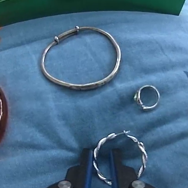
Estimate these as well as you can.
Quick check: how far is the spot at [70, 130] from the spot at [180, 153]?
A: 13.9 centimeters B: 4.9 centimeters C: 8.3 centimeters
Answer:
C: 8.3 centimeters
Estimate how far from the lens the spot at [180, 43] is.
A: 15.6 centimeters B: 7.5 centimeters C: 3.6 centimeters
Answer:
A: 15.6 centimeters
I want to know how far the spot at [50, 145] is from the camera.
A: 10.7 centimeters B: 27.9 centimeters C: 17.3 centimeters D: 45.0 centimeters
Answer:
A: 10.7 centimeters
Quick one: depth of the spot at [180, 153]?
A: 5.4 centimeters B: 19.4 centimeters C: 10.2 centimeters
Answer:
C: 10.2 centimeters
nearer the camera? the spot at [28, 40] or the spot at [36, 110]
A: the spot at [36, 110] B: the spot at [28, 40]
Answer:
A: the spot at [36, 110]
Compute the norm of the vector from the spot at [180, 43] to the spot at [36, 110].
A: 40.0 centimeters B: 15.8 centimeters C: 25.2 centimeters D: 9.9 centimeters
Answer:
B: 15.8 centimeters
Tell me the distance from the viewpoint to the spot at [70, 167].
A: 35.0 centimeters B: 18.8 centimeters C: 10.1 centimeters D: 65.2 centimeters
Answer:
C: 10.1 centimeters
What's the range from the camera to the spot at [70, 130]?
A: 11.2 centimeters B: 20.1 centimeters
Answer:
A: 11.2 centimeters
